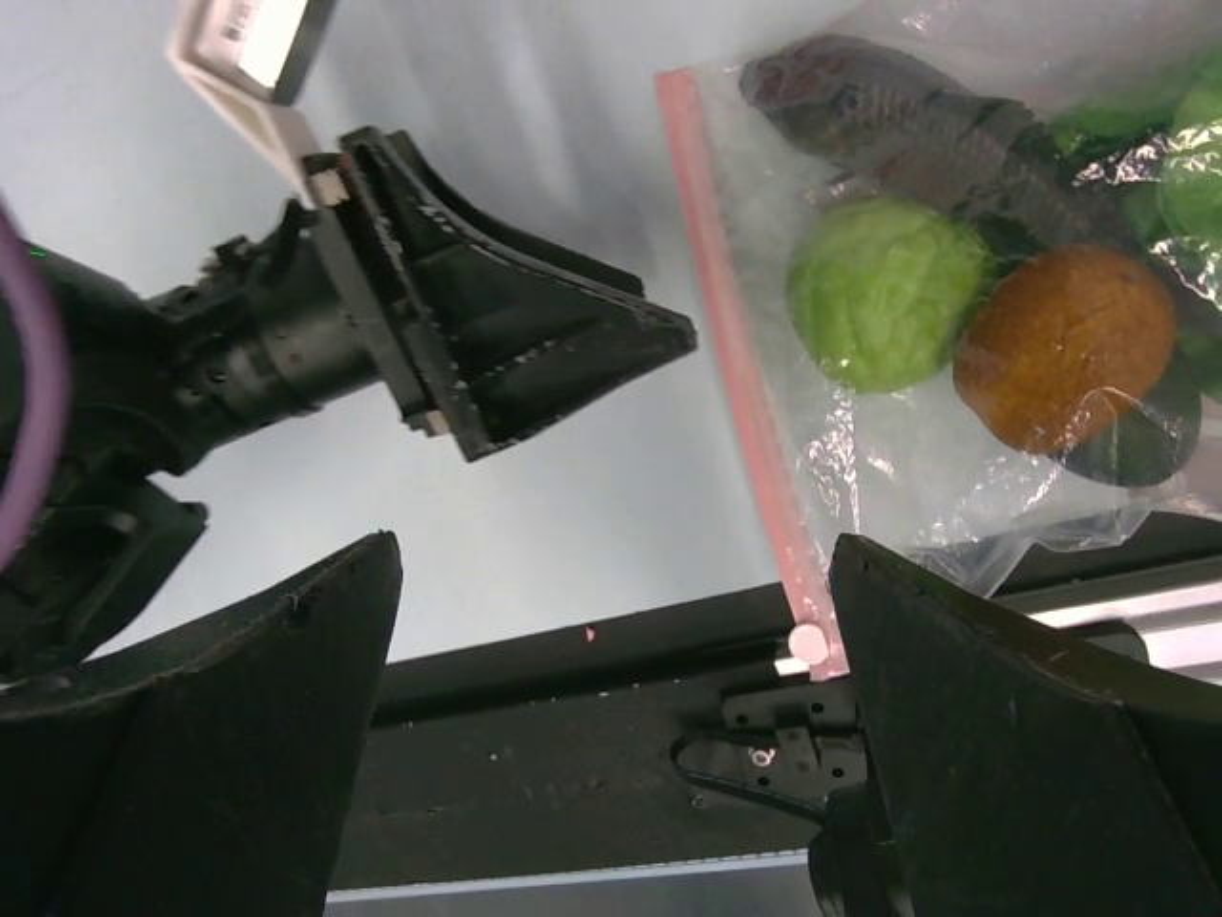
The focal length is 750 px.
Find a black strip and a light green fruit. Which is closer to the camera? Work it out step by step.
Black strip: pixel (573, 671), depth: about 43.3 cm
Light green fruit: pixel (883, 295), depth: about 26.5 cm
Depths: 26.5 < 43.3
Closer: light green fruit
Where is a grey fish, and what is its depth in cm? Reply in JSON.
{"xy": [917, 119], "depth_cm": 26.3}
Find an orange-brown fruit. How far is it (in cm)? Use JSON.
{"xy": [1062, 344], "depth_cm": 23.2}
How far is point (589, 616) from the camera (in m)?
0.415
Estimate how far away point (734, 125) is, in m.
0.322
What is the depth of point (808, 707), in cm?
39.0
